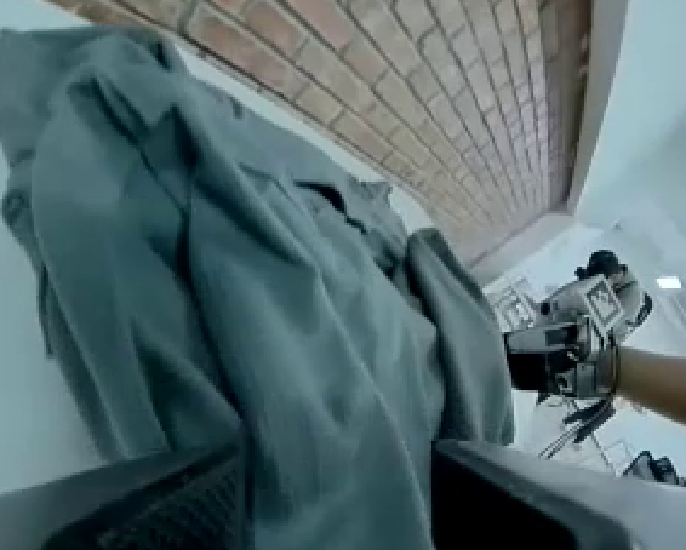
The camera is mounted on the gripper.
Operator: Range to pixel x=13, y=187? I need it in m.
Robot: Around 0.130 meters.
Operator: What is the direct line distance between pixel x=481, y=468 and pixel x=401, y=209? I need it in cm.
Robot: The distance is about 71.8 centimeters.
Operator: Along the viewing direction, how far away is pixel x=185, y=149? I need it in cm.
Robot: Roughly 14.7 centimeters.
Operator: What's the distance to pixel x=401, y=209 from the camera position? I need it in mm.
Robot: The camera is 760 millimeters from pixel x=401, y=209.
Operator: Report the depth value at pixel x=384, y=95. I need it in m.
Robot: Close to 0.709 meters.
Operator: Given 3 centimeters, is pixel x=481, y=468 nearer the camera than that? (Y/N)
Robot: N.
